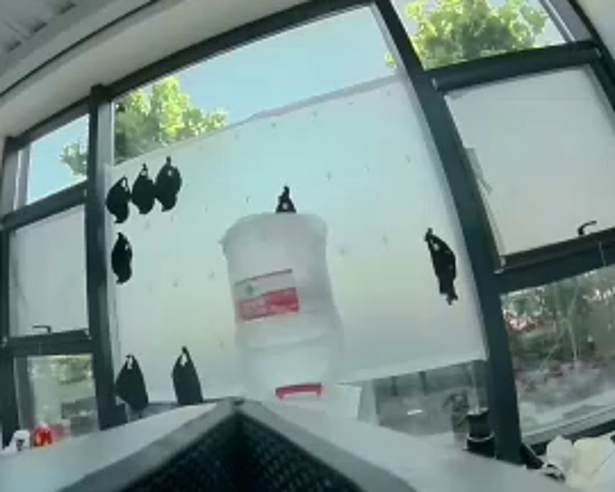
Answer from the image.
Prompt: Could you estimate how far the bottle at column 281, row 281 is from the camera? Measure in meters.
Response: About 0.820 m.

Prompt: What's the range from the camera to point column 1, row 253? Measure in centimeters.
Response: That's 182.5 cm.

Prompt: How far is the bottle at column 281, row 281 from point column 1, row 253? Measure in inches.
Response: I get 90.4 in.

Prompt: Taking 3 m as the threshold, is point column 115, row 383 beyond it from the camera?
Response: No.

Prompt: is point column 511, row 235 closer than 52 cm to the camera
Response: No.

